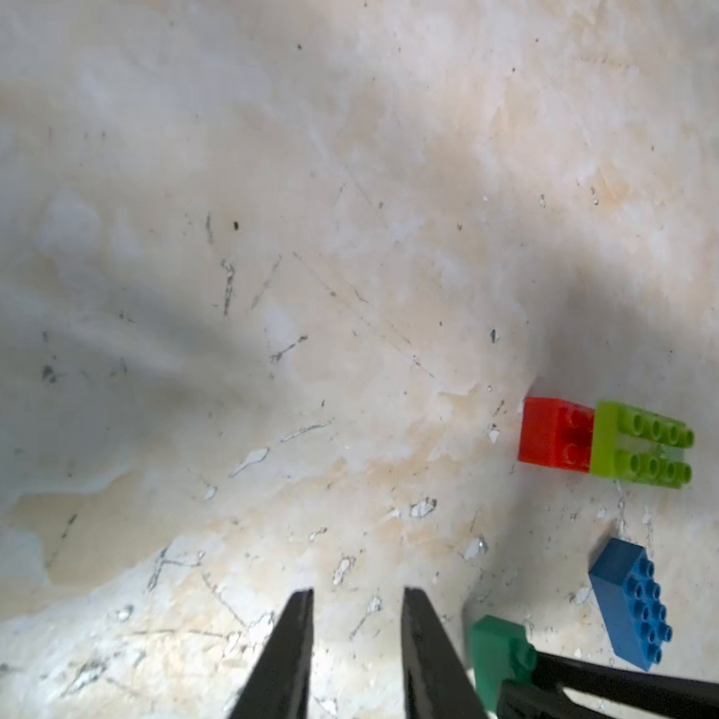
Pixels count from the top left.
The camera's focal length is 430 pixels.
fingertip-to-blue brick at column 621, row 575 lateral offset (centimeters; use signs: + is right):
14.7
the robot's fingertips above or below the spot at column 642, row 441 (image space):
below
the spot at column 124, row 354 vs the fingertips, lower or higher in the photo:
higher
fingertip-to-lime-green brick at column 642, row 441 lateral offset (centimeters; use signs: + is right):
12.7
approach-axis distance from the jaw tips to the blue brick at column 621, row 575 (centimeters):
10.5
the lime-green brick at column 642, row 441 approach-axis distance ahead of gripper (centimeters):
9.8
